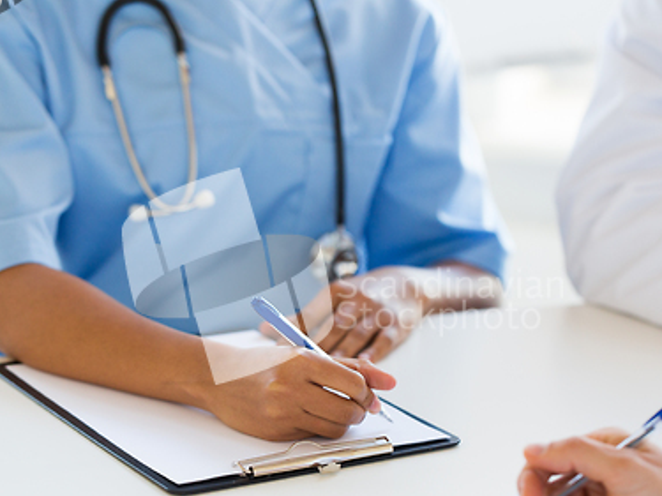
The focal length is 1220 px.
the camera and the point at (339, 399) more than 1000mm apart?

no

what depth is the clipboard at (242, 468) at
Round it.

approximately 80cm

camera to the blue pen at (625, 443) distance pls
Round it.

approximately 74cm

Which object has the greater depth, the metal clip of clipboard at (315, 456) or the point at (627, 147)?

the point at (627, 147)

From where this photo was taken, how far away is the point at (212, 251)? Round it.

approximately 92cm

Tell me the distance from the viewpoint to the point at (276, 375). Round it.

approximately 87cm

